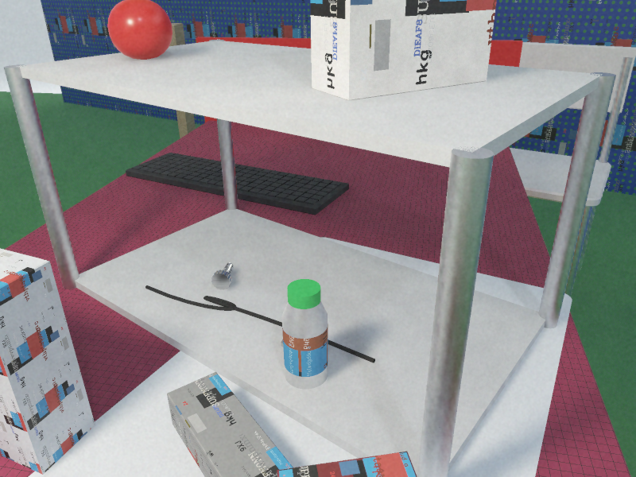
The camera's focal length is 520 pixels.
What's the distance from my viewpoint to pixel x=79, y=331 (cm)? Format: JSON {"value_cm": 59.9}
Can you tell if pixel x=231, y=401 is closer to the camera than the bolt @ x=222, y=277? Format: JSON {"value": true}
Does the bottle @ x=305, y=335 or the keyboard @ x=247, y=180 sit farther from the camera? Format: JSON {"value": "keyboard"}
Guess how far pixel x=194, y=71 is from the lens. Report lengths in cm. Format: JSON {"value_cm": 52.1}
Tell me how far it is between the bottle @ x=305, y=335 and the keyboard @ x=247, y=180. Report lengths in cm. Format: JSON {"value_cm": 56.1}
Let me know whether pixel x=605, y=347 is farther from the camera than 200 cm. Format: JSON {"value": false}
